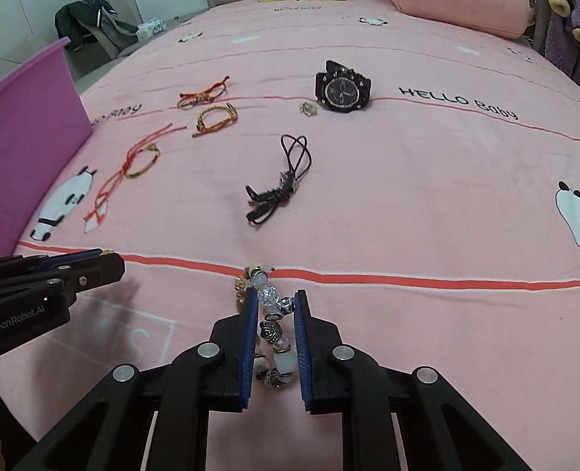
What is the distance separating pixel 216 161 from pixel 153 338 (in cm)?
16.5

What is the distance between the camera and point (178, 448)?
0.130ft

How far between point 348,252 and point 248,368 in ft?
0.37

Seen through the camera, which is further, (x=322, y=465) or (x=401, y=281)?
(x=401, y=281)

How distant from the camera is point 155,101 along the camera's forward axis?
1.218 ft

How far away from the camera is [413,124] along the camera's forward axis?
0.841 feet

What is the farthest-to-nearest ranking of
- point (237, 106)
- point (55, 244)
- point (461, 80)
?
point (461, 80) → point (237, 106) → point (55, 244)

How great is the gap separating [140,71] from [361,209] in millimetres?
680

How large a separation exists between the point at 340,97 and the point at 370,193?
152 millimetres

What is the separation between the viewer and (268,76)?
0.37 metres

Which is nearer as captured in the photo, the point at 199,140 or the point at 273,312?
the point at 273,312

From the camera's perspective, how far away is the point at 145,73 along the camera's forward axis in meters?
0.51

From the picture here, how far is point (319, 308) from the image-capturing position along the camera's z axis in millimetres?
150

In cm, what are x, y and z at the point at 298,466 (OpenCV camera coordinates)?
(0.6, 11.5, 10.0)

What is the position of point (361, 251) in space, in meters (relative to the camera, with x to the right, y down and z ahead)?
(0.045, 0.010, 0.169)

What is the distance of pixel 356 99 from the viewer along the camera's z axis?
280mm

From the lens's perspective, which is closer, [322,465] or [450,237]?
[322,465]

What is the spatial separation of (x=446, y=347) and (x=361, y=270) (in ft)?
0.23

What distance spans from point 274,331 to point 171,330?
8.2cm

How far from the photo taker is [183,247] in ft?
0.61

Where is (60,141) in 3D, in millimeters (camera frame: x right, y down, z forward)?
(-346, -145, 287)

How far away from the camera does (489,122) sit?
0.854ft

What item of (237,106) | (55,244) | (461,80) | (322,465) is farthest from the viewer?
(461,80)
